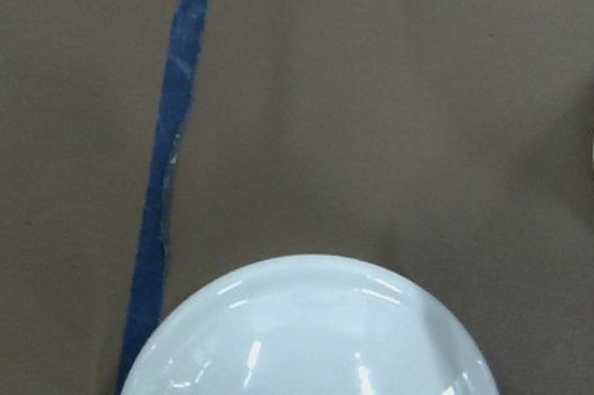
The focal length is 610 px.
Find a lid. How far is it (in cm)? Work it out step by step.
Position in the image: (309, 358)
Endpoints: (141, 352), (480, 352)
Apparent size = 480 - 141 = 339 px
Physical size ≈ 9.2 cm
Depth = focal length × physical size / apparent size = 610 × 9.2 / 339 = 16.6 cm
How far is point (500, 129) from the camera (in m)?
0.179
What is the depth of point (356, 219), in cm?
17.8
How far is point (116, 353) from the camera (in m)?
0.175
